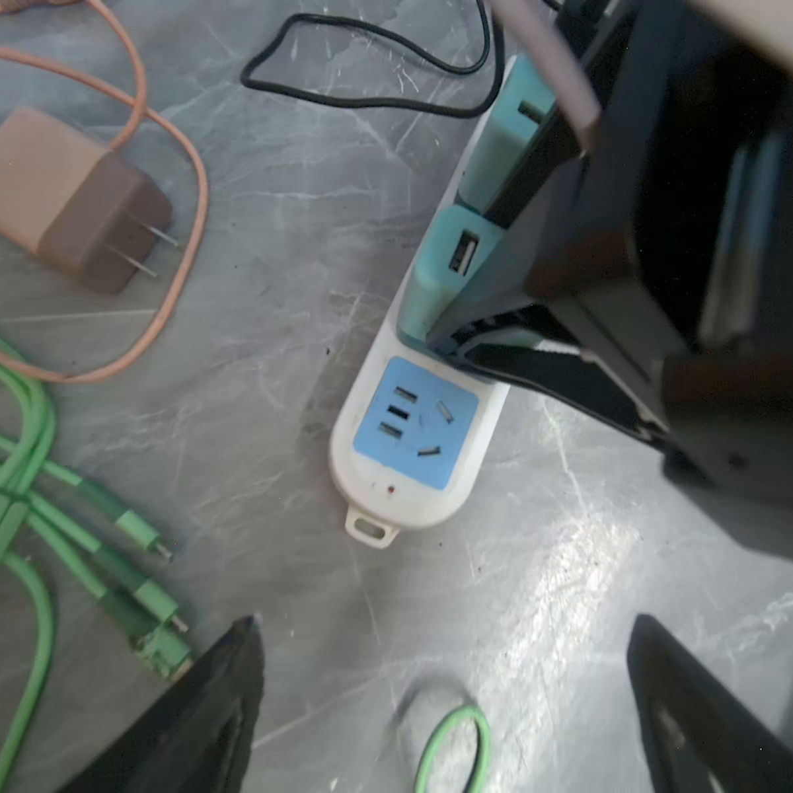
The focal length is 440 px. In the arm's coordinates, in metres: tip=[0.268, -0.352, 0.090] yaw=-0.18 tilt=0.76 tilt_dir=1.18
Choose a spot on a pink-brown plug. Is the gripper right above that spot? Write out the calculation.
Pink-brown plug: pixel (64, 199)
Spot straight below the gripper: (412, 589)
Error right in the image ≈ -0.120 m
Error up in the image ≈ 0.117 m
Image right, in the arm's axes = (cos(yaw), sin(yaw)) = (cos(-0.18), sin(-0.18)) = (0.984, -0.179)
Image up, in the arm's axes = (-sin(yaw), cos(yaw)) = (0.179, 0.984)
Move = error right × image right + error up × image up = -0.120 × (0.984, -0.179) + 0.117 × (0.179, 0.984) = (-0.097, 0.137) m
New position = tip + move = (0.268, -0.352) + (-0.097, 0.137) = (0.171, -0.215) m
Distance to move = √((-0.097)² + 0.137²) = 0.168 m
Lined up (within 0.02 m)? 0.168 ≥ 0.02, so no
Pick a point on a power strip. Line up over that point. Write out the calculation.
Power strip: pixel (413, 480)
Spot straight below the gripper: (412, 589)
Error right in the image ≈ -0.004 m
Error up in the image ≈ 0.036 m
Image right, in the arm's axes = (cos(yaw), sin(yaw)) = (cos(-0.18), sin(-0.18)) = (0.984, -0.179)
Image up, in the arm's axes = (-sin(yaw), cos(yaw)) = (0.179, 0.984)
Move = error right × image right + error up × image up = -0.004 × (0.984, -0.179) + 0.036 × (0.179, 0.984) = (0.003, 0.036) m
New position = tip + move = (0.268, -0.352) + (0.003, 0.036) = (0.271, -0.316) m
Distance to move = √(0.003² + 0.036²) = 0.036 m
Already lined up (within 0.02 m)? 0.036 ≥ 0.02, so no
